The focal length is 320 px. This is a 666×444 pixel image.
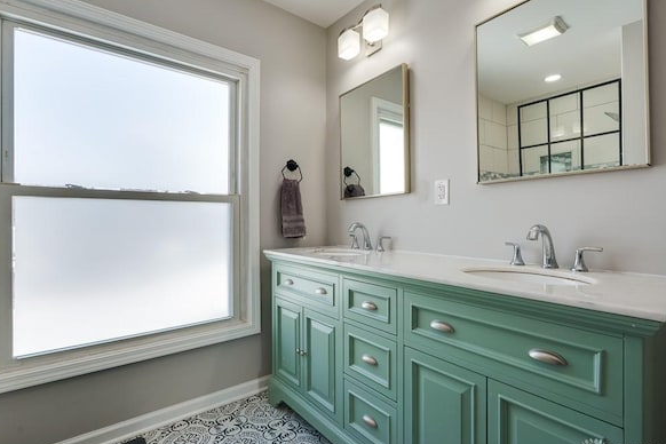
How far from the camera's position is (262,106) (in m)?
2.09

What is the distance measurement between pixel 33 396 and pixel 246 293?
1023 mm

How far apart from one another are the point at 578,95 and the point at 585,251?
0.56 m

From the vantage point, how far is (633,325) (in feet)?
2.09

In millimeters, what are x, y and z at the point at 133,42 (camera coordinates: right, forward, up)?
(-1003, 1655, 900)

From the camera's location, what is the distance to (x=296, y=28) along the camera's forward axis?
2248mm

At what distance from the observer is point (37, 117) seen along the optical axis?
1.46m

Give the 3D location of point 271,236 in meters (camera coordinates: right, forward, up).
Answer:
(-0.40, 2.13, -0.09)

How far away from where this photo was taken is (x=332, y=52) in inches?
91.9

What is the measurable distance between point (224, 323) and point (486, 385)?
5.01 ft

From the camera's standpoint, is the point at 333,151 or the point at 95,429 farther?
the point at 333,151

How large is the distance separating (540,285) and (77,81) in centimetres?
208

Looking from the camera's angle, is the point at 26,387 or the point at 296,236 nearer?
the point at 26,387

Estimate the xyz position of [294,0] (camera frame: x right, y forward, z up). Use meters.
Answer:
(-0.24, 2.08, 1.41)

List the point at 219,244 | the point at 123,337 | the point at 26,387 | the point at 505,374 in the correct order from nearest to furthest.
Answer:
the point at 505,374 → the point at 26,387 → the point at 123,337 → the point at 219,244

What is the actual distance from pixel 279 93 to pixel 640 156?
1871 mm

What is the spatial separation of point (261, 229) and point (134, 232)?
69cm

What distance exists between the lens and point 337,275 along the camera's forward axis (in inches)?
56.2

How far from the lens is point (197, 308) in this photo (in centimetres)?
189

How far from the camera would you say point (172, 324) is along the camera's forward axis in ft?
5.92

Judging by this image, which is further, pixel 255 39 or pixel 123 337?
pixel 255 39

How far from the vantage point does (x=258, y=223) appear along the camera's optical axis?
80.6 inches

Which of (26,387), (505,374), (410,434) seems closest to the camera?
(505,374)
